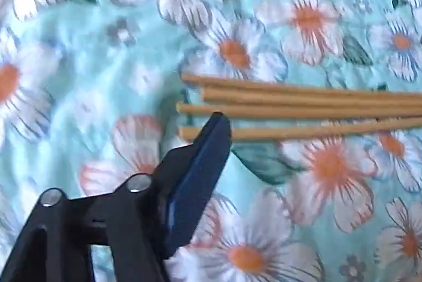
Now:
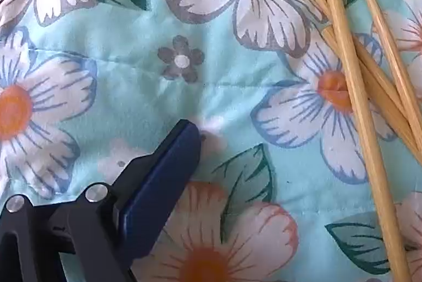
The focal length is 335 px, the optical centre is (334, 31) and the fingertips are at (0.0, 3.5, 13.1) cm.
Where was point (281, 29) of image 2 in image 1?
[190, 11]
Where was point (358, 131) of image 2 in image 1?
[252, 82]
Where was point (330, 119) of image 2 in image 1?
[231, 73]
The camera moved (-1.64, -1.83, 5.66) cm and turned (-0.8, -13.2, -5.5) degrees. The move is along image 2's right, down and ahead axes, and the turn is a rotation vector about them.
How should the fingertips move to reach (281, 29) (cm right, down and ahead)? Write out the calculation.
Match in image 1: (190, 11)
Lens distortion: too large to triangulate
Depth by eye ≈ 13.8 cm
Right of the camera = (x - centre x) × depth / focal length = (281 - 334) × 13.8 / 335 = -2.2 cm
Down from the camera = (y - centre y) × depth / focal length = (29 - 31) × 13.8 / 335 = -0.1 cm
Offset = (right, down, depth) - fingertips = (-2.2, -0.1, 13.8) - (0.0, 3.5, 13.1) = (-2.2, -3.6, 0.7) cm
If I closed now, would that point be between the fingertips? no
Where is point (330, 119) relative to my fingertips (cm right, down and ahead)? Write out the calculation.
Match in image 1: (231, 73)
Lens distortion: small
Corrected for the turn = (231, 73) rotated by (0.8, 13.2, 5.5) degrees = (308, 61)
Shift in y = 61 - 119 = -58 px
Pixels from centre = 61 - 31 = 30 px
Depth = (focal length × move down - pixels from centre × move ahead) / shift = (335 × (-1.83) - 30 × 5.66) / (-58) = (-613.05 - 169.8) / (-58) = -782.85 / (-58) = 13.5 cm
Right of the camera = (x - centre x) × depth / focal length = (330 - 334) × 13.5 / 335 = -0.2 cm
Down from the camera = (y - centre y) × depth / focal length = (119 - 31) × 13.5 / 335 = 3.5 cm
Offset = (right, down, depth) - fingertips = (-0.2, 3.5, 13.5) - (0.0, 3.5, 13.1) = (-0.2, 0.0, 0.4) cm
If I closed now, would that point be between the fingertips? yes
